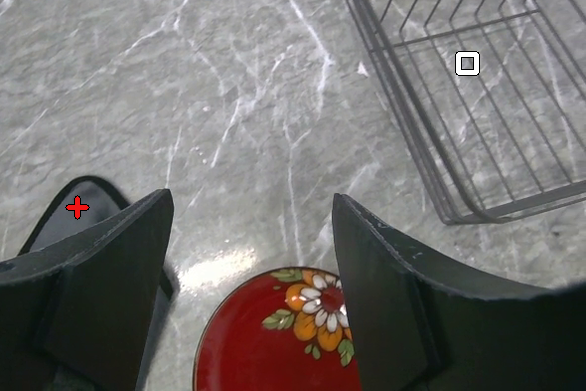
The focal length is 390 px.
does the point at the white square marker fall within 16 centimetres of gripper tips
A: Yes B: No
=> B: No
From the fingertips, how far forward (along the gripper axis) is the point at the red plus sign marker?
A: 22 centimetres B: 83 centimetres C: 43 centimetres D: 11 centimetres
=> D: 11 centimetres
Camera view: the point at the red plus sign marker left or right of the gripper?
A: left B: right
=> A: left
